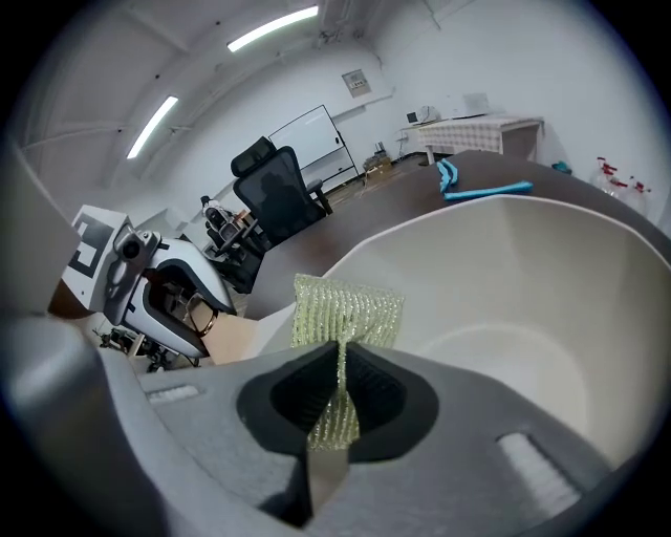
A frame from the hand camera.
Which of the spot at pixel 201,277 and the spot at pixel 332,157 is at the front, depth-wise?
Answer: The closer one is the spot at pixel 201,277.
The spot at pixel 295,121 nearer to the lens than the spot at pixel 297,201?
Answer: nope
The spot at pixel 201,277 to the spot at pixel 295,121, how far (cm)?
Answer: 362.1cm
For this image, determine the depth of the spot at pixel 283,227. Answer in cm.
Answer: I'd estimate 119.5cm.
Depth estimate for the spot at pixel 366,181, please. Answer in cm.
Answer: The spot at pixel 366,181 sits about 310.1cm away.
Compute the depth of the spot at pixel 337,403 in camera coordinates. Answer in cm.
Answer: Close to 10.5cm.
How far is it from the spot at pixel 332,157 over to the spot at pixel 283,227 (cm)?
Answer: Approximately 269.7cm.
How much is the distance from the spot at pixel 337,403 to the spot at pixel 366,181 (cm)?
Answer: Just about 357.0cm.
